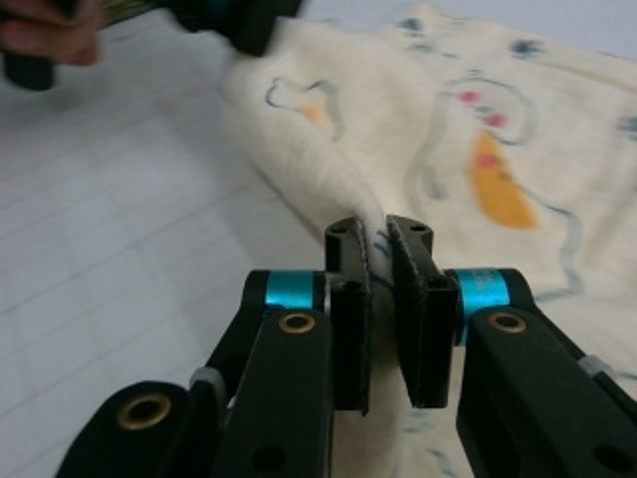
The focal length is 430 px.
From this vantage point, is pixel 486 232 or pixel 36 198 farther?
pixel 36 198

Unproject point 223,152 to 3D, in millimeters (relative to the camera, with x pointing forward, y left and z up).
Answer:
(202, 44, 40)

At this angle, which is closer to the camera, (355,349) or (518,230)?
(355,349)

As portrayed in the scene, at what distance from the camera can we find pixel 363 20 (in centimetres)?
26.8

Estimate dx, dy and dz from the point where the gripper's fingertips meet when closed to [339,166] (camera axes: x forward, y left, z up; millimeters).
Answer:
(9, 6, 27)

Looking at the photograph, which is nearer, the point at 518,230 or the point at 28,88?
the point at 518,230

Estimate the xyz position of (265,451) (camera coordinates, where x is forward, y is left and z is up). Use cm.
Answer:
(4.7, 0.6, -2.3)

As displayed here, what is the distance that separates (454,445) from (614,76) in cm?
19.8

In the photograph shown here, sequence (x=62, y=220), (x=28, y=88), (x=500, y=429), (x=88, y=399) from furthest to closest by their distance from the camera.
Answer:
1. (x=28, y=88)
2. (x=62, y=220)
3. (x=88, y=399)
4. (x=500, y=429)

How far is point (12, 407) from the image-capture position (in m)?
0.136

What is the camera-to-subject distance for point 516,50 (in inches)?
9.05

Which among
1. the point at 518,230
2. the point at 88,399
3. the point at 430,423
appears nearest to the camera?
the point at 430,423

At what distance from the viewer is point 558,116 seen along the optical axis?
0.193 meters

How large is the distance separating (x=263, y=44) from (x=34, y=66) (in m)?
0.127

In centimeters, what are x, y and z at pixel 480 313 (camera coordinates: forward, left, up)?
(7.2, -2.7, -1.2)

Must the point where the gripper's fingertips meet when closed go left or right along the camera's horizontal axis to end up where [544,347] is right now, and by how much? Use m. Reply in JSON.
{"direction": "right", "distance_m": 0.021}

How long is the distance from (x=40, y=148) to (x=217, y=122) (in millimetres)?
90

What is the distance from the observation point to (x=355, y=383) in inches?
3.01

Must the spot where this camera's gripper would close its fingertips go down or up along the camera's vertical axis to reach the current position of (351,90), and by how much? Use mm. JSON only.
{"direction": "up", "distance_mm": 72}

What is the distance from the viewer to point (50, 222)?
0.608 feet

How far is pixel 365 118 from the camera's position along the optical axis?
0.625 ft

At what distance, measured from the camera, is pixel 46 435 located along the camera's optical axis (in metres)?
0.129

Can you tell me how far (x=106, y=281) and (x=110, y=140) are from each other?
8.8cm

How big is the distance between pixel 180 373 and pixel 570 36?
0.846ft

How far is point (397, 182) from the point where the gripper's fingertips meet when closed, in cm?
7.4

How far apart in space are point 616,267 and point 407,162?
8.6 centimetres

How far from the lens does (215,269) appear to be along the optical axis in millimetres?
160
